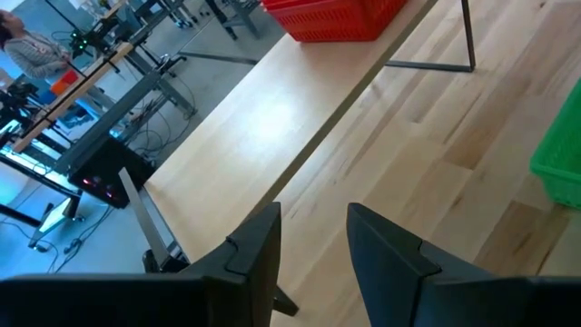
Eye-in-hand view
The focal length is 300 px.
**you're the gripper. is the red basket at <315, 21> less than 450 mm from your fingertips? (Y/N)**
Y

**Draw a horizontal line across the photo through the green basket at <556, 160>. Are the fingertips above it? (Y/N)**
N.

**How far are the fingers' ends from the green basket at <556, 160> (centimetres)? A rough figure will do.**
Approximately 26 cm.

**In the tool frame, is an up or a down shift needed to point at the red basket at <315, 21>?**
Up.

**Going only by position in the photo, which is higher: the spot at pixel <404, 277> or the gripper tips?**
The gripper tips.

